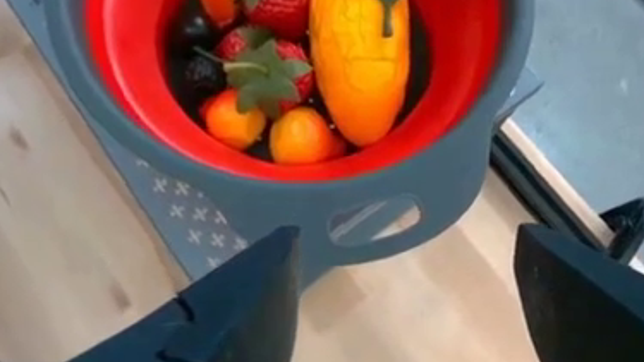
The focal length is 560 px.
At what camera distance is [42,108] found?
1.449ft

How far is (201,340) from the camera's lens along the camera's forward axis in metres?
0.066

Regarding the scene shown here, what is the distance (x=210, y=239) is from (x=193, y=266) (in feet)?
0.049

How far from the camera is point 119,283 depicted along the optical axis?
0.404 meters

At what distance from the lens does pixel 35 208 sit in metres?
0.419

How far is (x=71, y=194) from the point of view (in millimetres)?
422

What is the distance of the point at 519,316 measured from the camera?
40.2cm

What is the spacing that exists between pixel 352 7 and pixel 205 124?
0.290 feet

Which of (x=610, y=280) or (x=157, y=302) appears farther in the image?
(x=157, y=302)

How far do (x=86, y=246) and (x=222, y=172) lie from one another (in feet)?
0.819

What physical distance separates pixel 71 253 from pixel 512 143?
1.095ft

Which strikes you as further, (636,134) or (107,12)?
(636,134)

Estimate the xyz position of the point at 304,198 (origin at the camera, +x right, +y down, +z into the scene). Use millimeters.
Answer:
(-6, 6, 200)

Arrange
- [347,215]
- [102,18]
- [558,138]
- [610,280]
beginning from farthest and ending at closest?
[558,138] → [102,18] → [347,215] → [610,280]

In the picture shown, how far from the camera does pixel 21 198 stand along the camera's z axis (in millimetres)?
421

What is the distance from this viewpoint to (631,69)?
1429 mm

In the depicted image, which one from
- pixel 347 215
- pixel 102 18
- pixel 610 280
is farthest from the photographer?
pixel 102 18

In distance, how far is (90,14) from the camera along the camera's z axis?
237 millimetres

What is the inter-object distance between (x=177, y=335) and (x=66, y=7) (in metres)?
0.196

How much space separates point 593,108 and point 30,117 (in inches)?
52.37

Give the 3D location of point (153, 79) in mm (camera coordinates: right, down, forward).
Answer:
(-76, -47, 262)

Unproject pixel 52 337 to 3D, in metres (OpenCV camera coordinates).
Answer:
(-0.179, 0.104, 0.393)

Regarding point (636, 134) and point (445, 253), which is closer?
point (445, 253)
